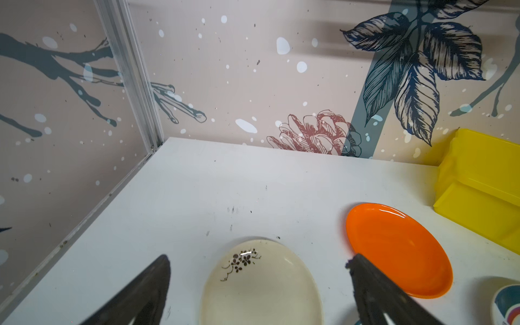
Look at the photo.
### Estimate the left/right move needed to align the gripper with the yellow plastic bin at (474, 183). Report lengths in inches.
right: 14.3 in

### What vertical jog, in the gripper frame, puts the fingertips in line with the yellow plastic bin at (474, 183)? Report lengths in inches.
down: 3.4 in

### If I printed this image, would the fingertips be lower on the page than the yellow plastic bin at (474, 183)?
yes

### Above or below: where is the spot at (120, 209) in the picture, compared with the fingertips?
above

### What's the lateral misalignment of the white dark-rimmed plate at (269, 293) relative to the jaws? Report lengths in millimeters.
right: 15 mm

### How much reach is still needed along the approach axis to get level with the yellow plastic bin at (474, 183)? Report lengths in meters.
~0.194 m

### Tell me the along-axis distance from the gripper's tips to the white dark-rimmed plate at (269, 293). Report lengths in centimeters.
~8.2 cm

